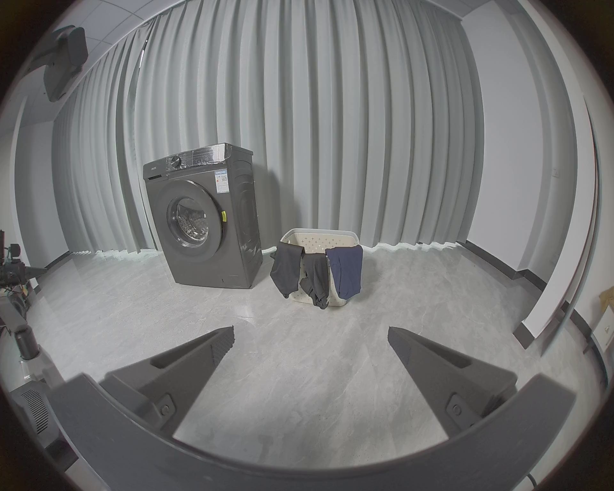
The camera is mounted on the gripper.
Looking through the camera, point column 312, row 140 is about 111.7 cm away.
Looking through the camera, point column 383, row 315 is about 78.3 cm away.
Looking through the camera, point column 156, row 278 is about 105.7 cm away.
